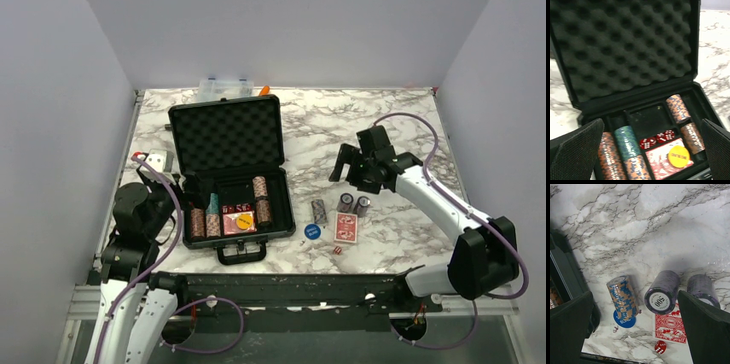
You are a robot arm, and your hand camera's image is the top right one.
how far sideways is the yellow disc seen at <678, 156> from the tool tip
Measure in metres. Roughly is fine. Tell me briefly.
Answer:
About 0.05 m right, I think.
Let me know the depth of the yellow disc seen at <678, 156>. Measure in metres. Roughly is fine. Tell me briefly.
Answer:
I'd estimate 0.36 m.
